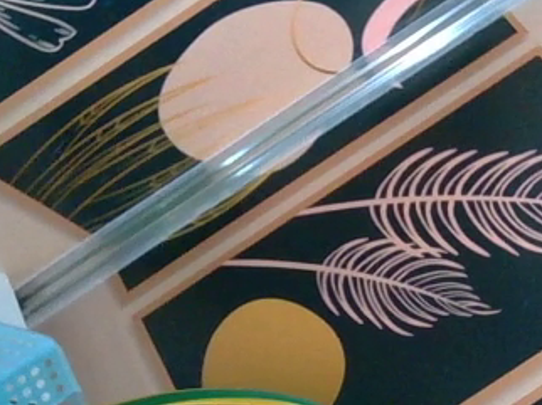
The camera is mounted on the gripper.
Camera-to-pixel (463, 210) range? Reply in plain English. From the viewpoint of this photo, pixel (463, 210) is 30.8 inches away.
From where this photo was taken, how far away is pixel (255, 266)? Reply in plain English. Measured from the camera, pixel (255, 266) is 33.4 inches away.
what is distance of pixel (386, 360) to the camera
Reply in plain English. Pixel (386, 360) lies at roughly 29.4 inches from the camera.
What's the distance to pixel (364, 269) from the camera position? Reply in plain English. The camera sees pixel (364, 269) at a depth of 31.4 inches.
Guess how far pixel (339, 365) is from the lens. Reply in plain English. Measured from the camera, pixel (339, 365) is 30.1 inches away.
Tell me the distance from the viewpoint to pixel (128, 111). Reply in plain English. Measured from the camera, pixel (128, 111) is 29.8 inches away.
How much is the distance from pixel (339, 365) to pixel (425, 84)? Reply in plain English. The Euclidean distance from pixel (339, 365) to pixel (425, 84) measures 14.8 inches.
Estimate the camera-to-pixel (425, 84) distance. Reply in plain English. From the viewpoint of this photo, pixel (425, 84) is 33.9 inches away.
